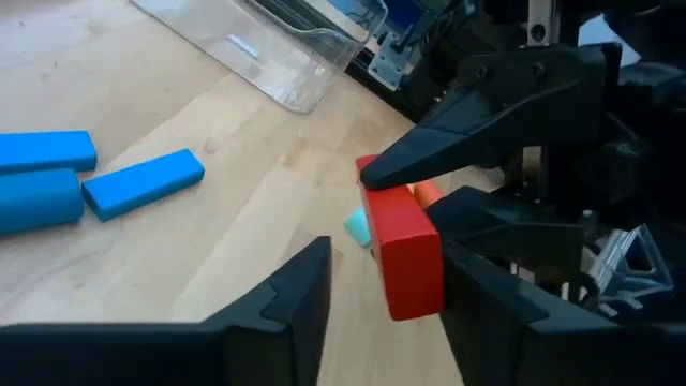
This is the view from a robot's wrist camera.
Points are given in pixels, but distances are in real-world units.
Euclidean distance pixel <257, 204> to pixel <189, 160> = 6.3 cm
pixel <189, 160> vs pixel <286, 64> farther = pixel <286, 64>
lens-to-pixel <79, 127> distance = 24.8 cm
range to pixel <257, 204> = 29.2 cm
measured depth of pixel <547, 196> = 15.0 cm
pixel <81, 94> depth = 26.3 cm
